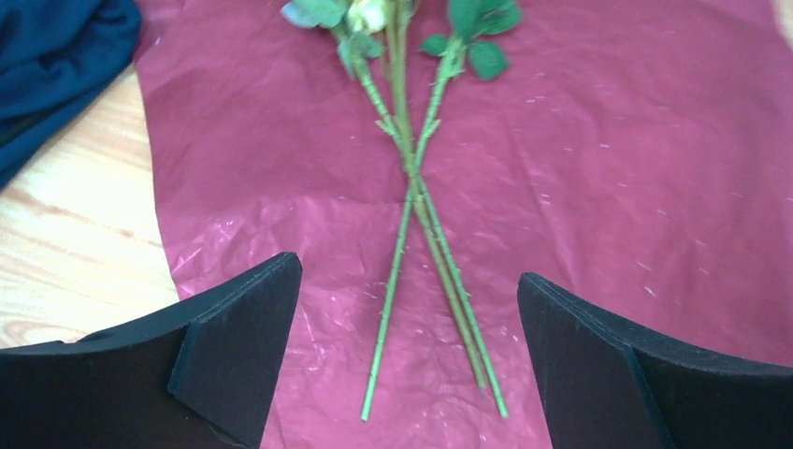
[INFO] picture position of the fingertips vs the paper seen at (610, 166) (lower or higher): lower
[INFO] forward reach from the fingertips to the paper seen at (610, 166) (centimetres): 16.4
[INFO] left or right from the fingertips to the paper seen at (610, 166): right
